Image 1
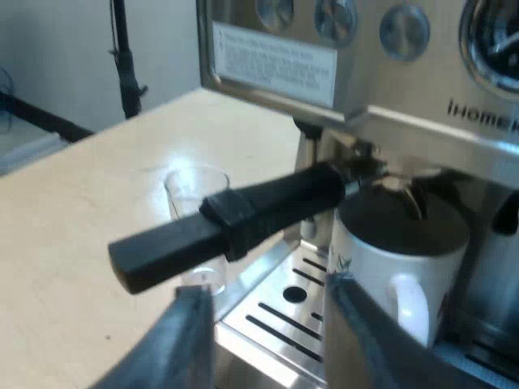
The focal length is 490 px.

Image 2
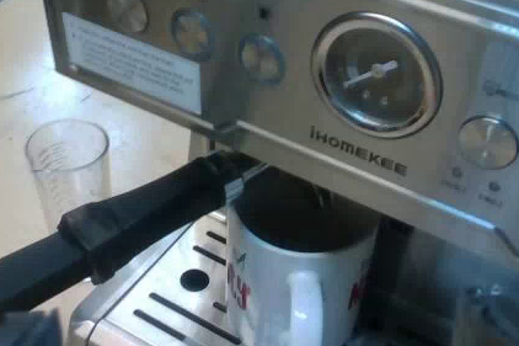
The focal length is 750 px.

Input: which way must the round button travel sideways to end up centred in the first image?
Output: left
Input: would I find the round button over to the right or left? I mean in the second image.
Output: right
